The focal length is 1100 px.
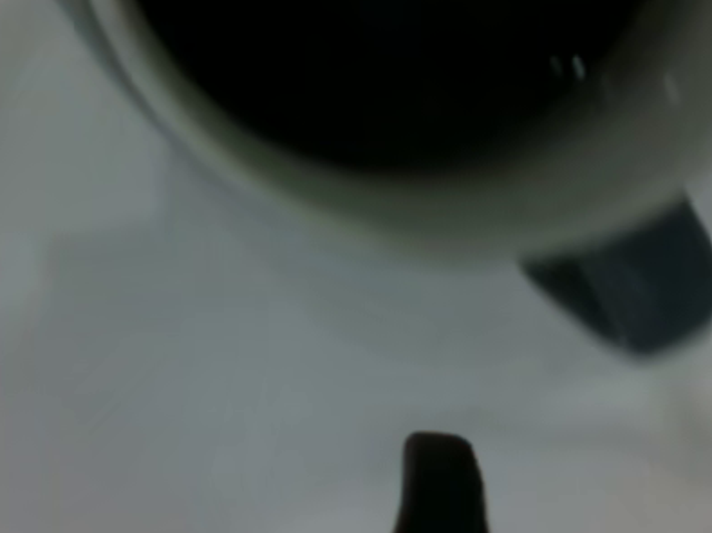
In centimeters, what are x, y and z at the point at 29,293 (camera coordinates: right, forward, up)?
(-6.5, 21.8, -0.5)

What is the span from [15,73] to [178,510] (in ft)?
0.336

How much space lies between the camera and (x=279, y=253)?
0.749 ft

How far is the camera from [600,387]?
26.0 cm

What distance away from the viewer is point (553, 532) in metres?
0.272

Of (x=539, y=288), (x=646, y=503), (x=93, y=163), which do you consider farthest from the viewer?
(x=646, y=503)

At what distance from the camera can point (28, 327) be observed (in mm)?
220

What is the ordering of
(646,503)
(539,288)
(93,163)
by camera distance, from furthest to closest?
(646,503) > (539,288) > (93,163)

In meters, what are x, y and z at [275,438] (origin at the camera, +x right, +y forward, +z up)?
(-0.018, 0.244, -0.038)

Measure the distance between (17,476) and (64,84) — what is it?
3.34 inches

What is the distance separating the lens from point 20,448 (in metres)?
0.230

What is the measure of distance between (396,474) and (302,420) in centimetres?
2.7

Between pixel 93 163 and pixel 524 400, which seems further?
pixel 524 400

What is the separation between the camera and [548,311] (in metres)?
0.249

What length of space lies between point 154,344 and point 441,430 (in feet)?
0.229

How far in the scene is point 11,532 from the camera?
0.236 meters

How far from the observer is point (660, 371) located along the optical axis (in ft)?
0.862

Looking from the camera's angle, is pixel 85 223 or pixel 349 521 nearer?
pixel 85 223

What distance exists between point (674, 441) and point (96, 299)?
0.142 meters

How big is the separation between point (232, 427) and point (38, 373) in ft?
0.142

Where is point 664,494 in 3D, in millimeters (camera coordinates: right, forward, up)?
(74, 277, -55)

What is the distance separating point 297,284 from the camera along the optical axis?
0.232 m

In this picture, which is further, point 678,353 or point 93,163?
point 678,353
